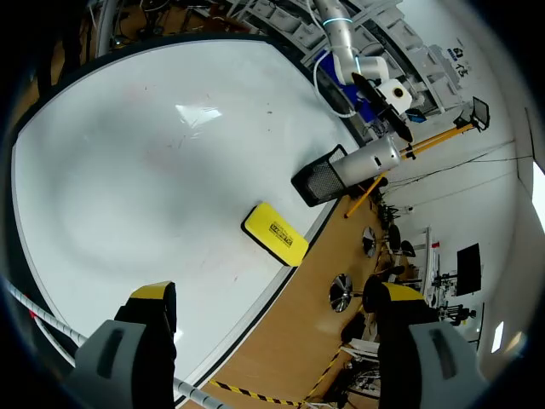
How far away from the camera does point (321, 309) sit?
1311 mm

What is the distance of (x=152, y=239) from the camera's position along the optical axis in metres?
0.188

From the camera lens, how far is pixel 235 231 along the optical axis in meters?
0.259

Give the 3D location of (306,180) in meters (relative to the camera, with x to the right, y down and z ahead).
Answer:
(0.057, -0.054, 0.334)

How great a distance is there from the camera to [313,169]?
1.017 ft

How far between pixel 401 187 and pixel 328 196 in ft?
8.292

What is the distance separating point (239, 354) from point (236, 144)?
120.6 centimetres

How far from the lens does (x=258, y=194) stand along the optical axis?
29.7 centimetres

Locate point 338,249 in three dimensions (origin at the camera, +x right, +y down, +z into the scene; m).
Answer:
(0.580, 0.381, 1.592)

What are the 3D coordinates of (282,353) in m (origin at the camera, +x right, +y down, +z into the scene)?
(0.040, 1.066, 1.010)

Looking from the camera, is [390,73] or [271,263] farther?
[390,73]

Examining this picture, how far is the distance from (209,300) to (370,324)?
234.3cm

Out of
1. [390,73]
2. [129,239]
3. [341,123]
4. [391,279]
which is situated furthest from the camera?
[391,279]

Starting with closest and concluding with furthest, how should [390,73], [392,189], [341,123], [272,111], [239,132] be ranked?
[239,132] < [272,111] < [341,123] < [390,73] < [392,189]

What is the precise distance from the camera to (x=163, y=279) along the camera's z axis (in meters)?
0.182

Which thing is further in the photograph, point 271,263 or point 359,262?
point 359,262

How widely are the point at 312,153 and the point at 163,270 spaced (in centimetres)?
38.7

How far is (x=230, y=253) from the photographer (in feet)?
0.806

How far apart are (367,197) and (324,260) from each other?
1230 mm

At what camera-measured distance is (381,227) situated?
89.98 inches

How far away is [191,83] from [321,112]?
1.303ft

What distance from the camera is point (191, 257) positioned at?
0.696ft

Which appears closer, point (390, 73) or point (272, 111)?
point (272, 111)
